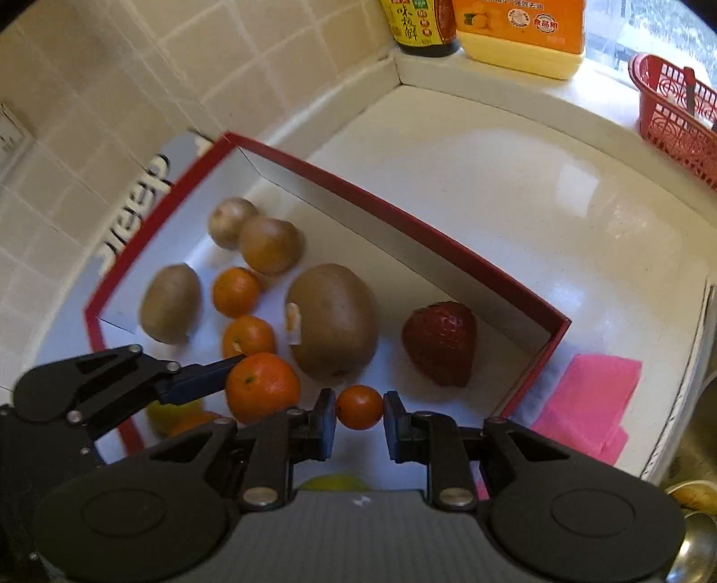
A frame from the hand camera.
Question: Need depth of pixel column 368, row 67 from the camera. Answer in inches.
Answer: around 13.0 inches

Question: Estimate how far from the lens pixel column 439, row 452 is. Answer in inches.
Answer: around 2.9 inches

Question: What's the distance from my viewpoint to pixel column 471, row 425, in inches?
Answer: around 7.0 inches

